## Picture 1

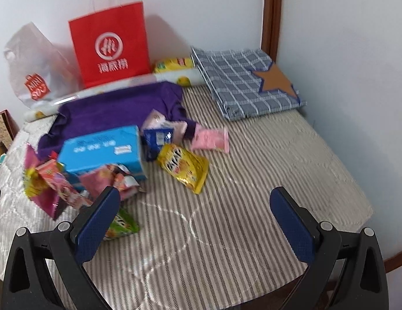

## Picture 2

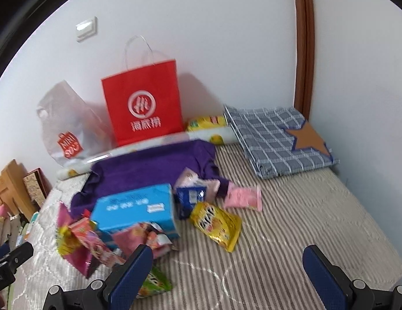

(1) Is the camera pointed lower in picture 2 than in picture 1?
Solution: no
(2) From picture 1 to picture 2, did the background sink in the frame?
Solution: yes
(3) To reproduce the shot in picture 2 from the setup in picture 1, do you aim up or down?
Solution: up
